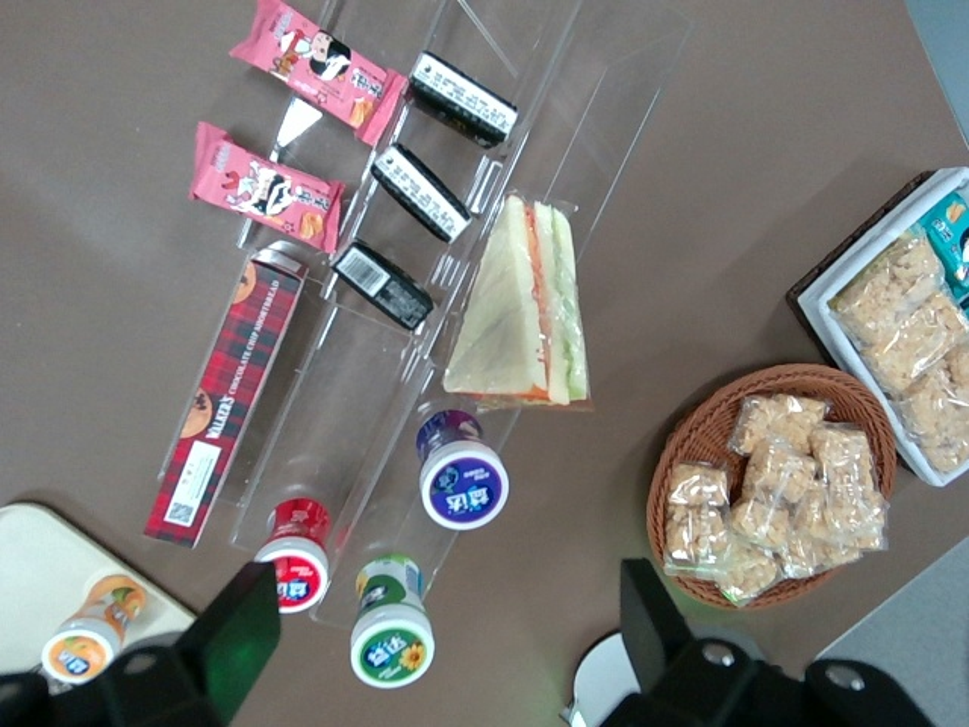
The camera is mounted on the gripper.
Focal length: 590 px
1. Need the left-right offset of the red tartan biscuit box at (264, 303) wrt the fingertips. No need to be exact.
16 centimeters left
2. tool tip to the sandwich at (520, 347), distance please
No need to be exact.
19 centimeters
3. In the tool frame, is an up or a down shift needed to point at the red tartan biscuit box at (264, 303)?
up
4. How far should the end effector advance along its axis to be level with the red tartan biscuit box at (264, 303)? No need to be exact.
28 centimeters
